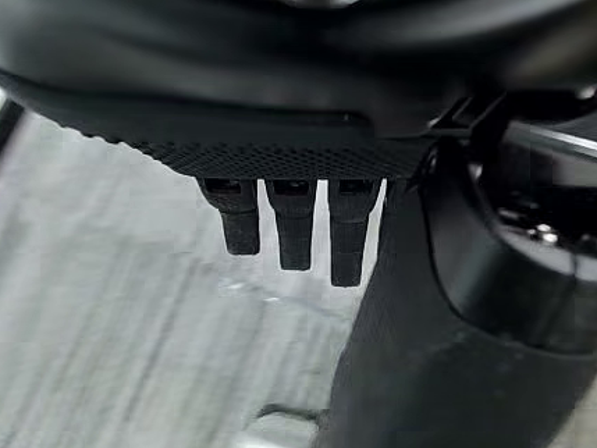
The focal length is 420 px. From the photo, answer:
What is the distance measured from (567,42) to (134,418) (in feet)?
2.044

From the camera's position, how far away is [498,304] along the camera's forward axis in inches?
2.04

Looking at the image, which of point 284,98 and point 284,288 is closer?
point 284,98

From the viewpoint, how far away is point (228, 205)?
0.137m

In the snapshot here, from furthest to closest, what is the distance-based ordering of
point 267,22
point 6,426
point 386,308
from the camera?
1. point 6,426
2. point 386,308
3. point 267,22

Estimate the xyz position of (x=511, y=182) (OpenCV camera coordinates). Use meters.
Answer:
(0.029, -0.006, 0.056)

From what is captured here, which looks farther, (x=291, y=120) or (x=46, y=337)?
(x=46, y=337)

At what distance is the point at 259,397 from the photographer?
21.60 inches

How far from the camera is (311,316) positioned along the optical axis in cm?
57.3

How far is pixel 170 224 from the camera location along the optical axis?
61.4 centimetres

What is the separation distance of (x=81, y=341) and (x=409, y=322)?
2.021 feet

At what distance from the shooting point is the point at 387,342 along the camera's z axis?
2.74 inches

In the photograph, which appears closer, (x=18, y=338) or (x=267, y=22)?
(x=267, y=22)

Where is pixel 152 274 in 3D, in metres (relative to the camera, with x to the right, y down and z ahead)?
(-0.203, 0.072, 0.597)

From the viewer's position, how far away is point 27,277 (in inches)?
23.74

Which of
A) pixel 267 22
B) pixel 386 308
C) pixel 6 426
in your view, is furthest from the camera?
pixel 6 426

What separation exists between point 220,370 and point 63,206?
12.79 inches

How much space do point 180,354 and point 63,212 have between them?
0.264m

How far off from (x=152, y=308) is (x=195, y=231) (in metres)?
0.120

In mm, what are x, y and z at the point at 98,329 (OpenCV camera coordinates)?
(-270, 143, 581)

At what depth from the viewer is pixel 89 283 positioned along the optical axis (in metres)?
0.598

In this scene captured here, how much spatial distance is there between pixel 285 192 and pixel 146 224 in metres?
0.536

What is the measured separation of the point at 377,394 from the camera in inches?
2.93
